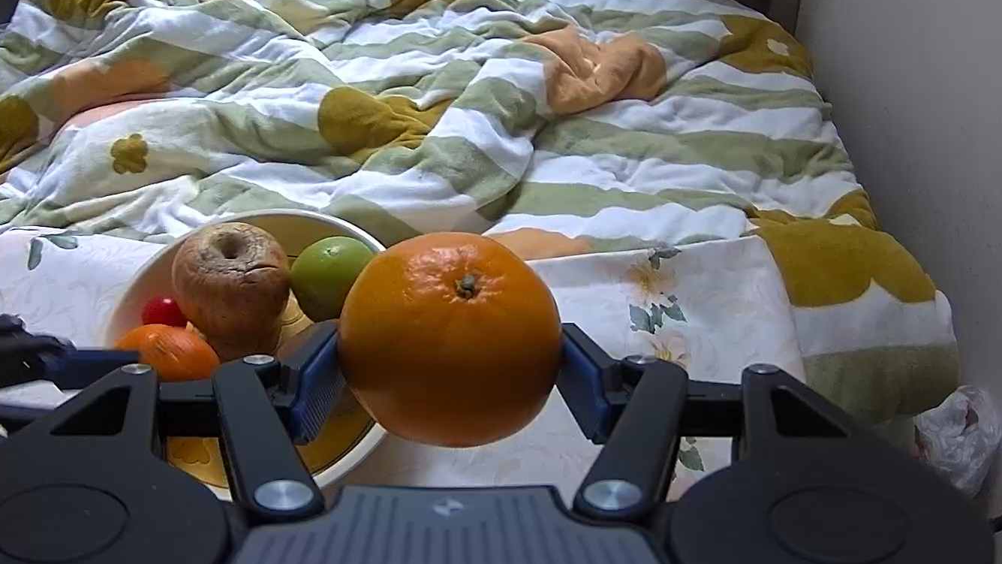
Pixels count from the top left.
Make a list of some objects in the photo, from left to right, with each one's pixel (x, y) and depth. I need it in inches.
- small red tomato: [164, 310]; 11.6 in
- brown apple: [230, 280]; 10.9 in
- white bowl: [295, 230]; 13.8 in
- green lime: [323, 274]; 11.5 in

